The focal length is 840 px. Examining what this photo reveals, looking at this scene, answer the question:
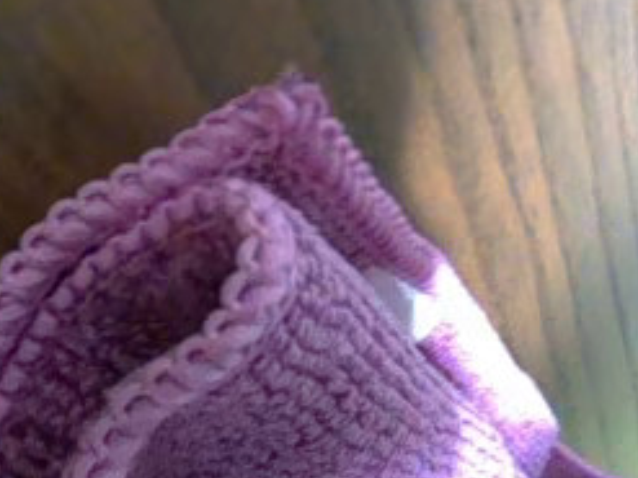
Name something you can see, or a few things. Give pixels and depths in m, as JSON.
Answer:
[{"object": "purple cloth", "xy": [375, 419], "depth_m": 0.094}]

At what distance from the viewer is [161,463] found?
0.074m

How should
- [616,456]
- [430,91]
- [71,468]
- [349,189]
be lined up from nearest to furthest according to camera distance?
[71,468], [349,189], [430,91], [616,456]

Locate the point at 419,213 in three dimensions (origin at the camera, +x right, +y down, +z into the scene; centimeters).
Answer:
(1.4, -0.3, 12.3)

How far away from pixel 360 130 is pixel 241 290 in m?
0.043

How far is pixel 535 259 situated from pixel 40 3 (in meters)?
0.115

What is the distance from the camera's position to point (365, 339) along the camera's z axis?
86 millimetres

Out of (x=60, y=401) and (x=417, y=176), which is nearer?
(x=60, y=401)

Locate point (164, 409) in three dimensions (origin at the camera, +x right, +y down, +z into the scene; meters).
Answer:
(-0.013, 0.014, 0.067)

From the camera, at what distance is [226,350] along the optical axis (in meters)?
0.067

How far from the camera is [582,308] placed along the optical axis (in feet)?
0.618

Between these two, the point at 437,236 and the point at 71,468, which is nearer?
the point at 71,468

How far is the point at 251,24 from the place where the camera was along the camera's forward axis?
8.6cm

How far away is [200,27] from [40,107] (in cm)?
1.9

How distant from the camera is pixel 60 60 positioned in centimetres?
7.0

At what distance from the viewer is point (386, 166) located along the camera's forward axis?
11.4 cm

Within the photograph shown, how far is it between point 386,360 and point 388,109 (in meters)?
0.035

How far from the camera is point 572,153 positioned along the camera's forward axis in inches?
6.20
